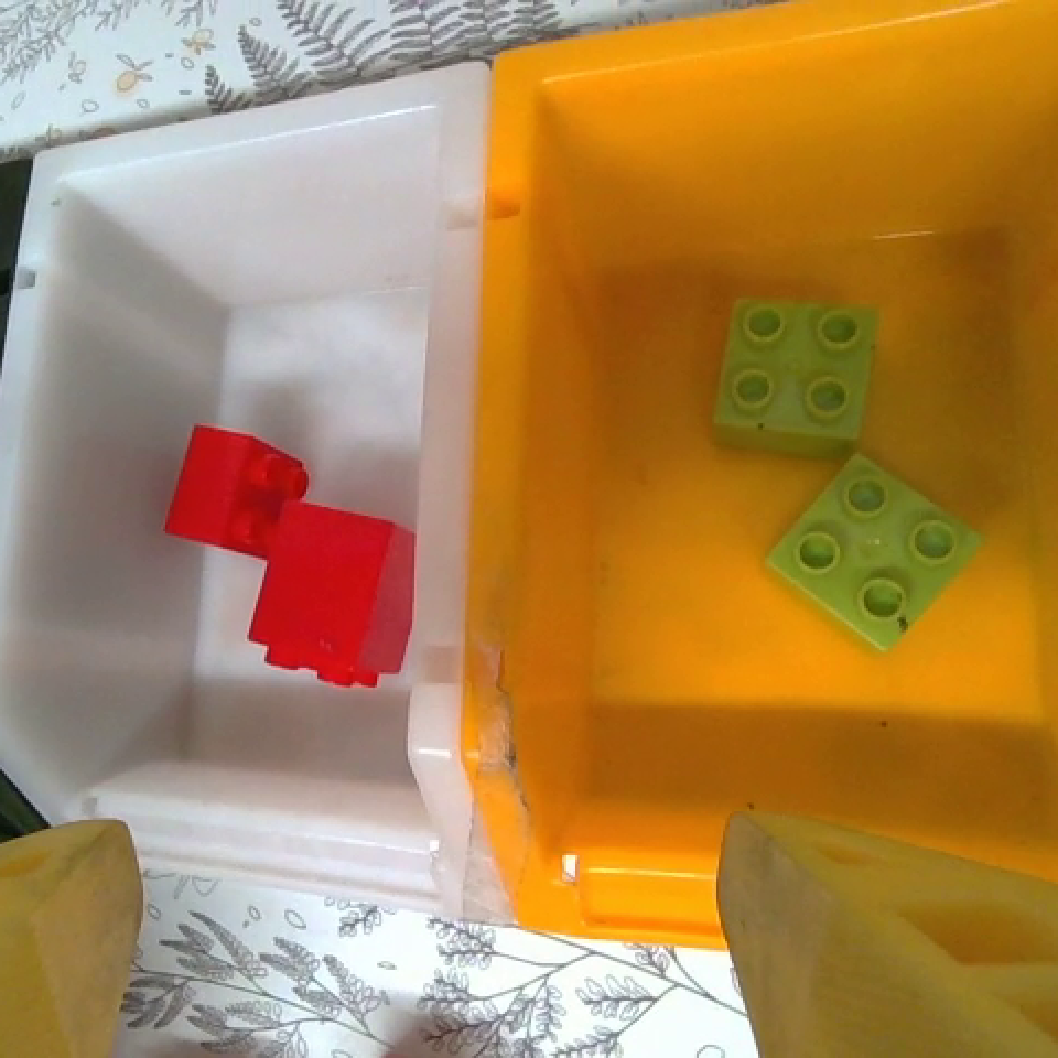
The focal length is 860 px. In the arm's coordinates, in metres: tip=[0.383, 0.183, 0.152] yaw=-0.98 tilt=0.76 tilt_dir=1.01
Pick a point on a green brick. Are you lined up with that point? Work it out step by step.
Green brick: at (876, 549)
Spot straight below the gripper: (615, 787)
Gap right in the picture ≈ 0.061 m
Gap up in the picture ≈ 0.050 m
Picture right, in the arm's axes = (cos(yaw), sin(yaw)) = (cos(-0.98), sin(-0.98)) = (0.557, -0.830)
Picture up, in the arm's axes = (-sin(yaw), cos(yaw)) = (0.830, 0.557)
Move = gap right × picture right + gap up × picture up = 0.061 × (0.557, -0.830) + 0.050 × (0.830, 0.557) = (0.075, -0.023) m
New position = tip + move = (0.383, 0.183) + (0.075, -0.023) = (0.458, 0.160) m
Distance to move = √(0.075² + (-0.023)²) = 0.078 m
Lined up (within 0.02 m)? 0.078 ≥ 0.02, so no
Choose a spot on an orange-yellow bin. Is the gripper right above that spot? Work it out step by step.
Orange-yellow bin: at (900, 155)
Spot straight below the gripper: (615, 787)
Gap right in the picture ≈ 0.075 m
Gap up in the picture ≈ 0.130 m
Picture right, in the arm's axes = (cos(yaw), sin(yaw)) = (cos(-0.98), sin(-0.98)) = (0.557, -0.830)
Picture up, in the arm's axes = (-sin(yaw), cos(yaw)) = (0.830, 0.557)
Move = gap right × picture right + gap up × picture up = 0.075 × (0.557, -0.830) + 0.130 × (0.830, 0.557) = (0.150, 0.010) m
New position = tip + move = (0.383, 0.183) + (0.150, 0.010) = (0.533, 0.193) m
Distance to move = √(0.150² + 0.010²) = 0.150 m
Lined up (within 0.02 m)? 0.150 ≥ 0.02, so no
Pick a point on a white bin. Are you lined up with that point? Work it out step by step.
White bin: at (263, 274)
Spot straight below the gripper: (615, 787)
Gap right in the picture ≈ -0.089 m
Gap up in the picture ≈ 0.146 m
Picture right, in the arm's axes = (cos(yaw), sin(yaw)) = (cos(-0.98), sin(-0.98)) = (0.557, -0.830)
Picture up, in the arm's axes = (-sin(yaw), cos(yaw)) = (0.830, 0.557)
Move = gap right × picture right + gap up × picture up = -0.089 × (0.557, -0.830) + 0.146 × (0.830, 0.557) = (0.072, 0.155) m
New position = tip + move = (0.383, 0.183) + (0.072, 0.155) = (0.455, 0.338) m
Distance to move = √(0.072² + 0.155²) = 0.171 m
Lined up (within 0.02 m)? 0.171 ≥ 0.02, so no
